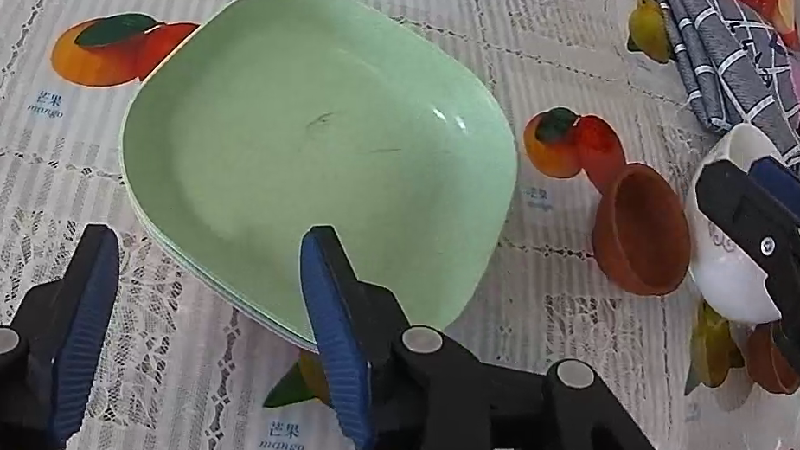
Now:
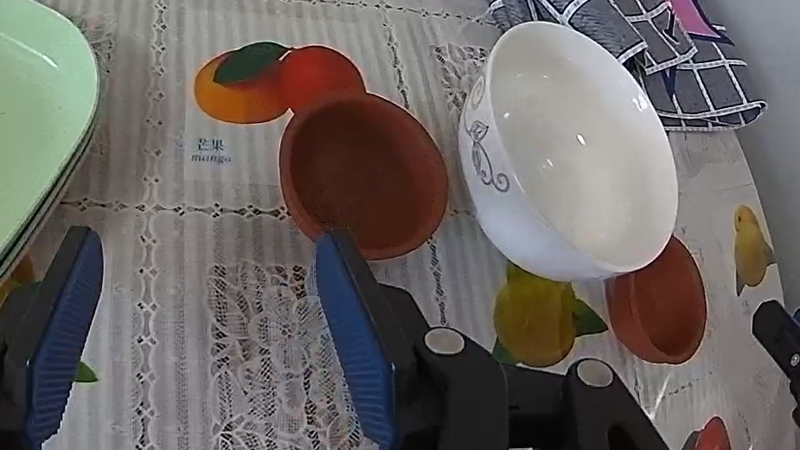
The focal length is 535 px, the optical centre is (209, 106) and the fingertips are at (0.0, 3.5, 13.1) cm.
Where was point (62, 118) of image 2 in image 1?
[456, 163]
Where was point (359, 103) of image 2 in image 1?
[646, 177]
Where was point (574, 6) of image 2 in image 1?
[757, 109]
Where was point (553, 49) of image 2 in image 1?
[757, 152]
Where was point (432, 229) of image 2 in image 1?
[679, 281]
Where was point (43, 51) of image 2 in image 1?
[435, 95]
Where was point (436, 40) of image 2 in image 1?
[660, 120]
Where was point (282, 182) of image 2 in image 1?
[593, 232]
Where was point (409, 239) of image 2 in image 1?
[671, 284]
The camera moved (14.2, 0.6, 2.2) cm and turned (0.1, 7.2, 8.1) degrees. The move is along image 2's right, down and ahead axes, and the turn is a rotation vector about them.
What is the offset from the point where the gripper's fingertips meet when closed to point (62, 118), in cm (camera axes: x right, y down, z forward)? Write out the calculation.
Same point in image 1: (456, 163)
Lens distortion: too large to triangulate
Depth by eye: about 20.8 cm
Right of the camera: about -5.9 cm
Down from the camera: about 0.5 cm
From the fingertips = (right, down, depth) - fingertips = (-5.9, 0.5, 20.8) - (0.0, 3.5, 13.1) = (-5.9, -3.0, 7.7) cm
Would the fingertips close on that exact spot? no
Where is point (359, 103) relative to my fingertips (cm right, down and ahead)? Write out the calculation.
Same point in image 1: (646, 177)
Lens distortion: too large to triangulate
Depth by eye: about 21.5 cm
Right of the camera: about 6.2 cm
Down from the camera: about -0.1 cm
From the fingertips = (right, down, depth) - fingertips = (6.2, -0.1, 21.5) - (0.0, 3.5, 13.1) = (6.2, -3.6, 8.4) cm
Would the fingertips close on that exact spot? no
